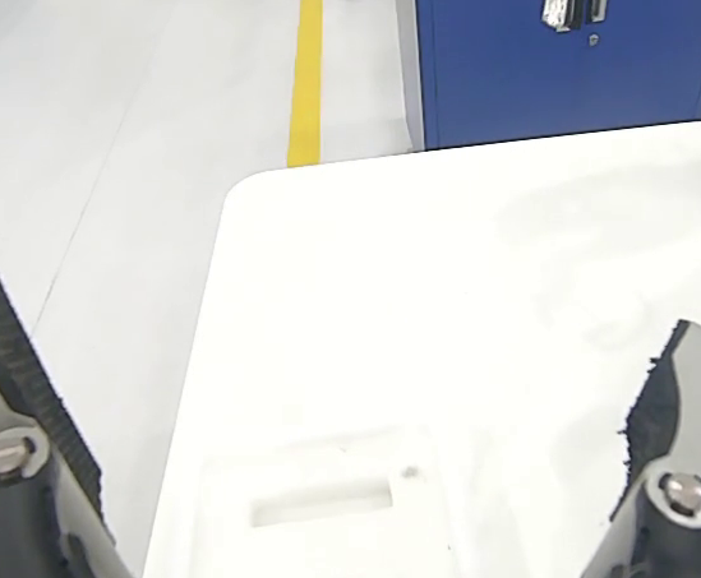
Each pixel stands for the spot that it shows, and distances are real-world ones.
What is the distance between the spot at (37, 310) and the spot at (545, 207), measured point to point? About 136.0cm, straight-line.
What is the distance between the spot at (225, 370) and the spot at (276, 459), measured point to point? About 13.1cm, straight-line.
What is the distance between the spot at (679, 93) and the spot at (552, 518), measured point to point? About 119.3cm, straight-line.
